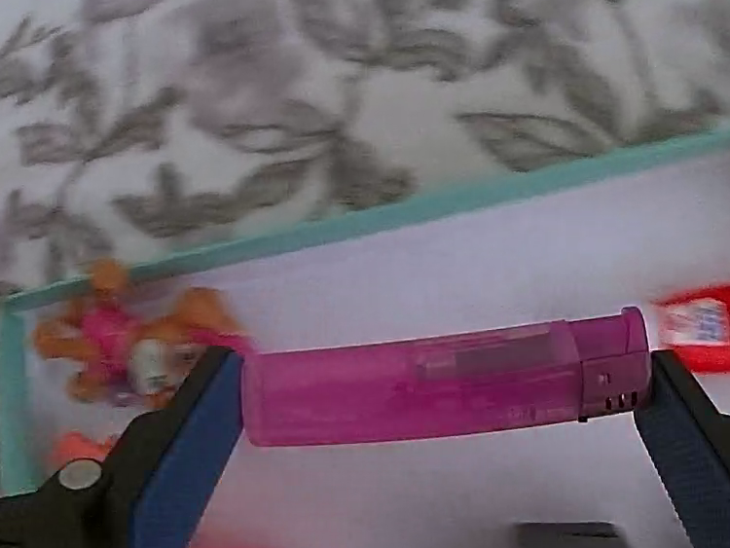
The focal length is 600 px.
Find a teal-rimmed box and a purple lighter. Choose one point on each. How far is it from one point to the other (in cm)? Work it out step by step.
Teal-rimmed box: pixel (21, 468), depth: about 16.3 cm
Purple lighter: pixel (546, 372), depth: about 10.5 cm
Offset across the image: about 18.5 cm
Depth offset = 16.3 - 10.5 = 5.8 cm
Distance = sqrt(offset across the image^2 + depth offset^2) = sqrt(18.5^2 + 5.8^2) = 19.4 cm
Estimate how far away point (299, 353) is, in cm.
11.6
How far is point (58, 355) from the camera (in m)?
0.162
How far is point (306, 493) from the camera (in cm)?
17.4
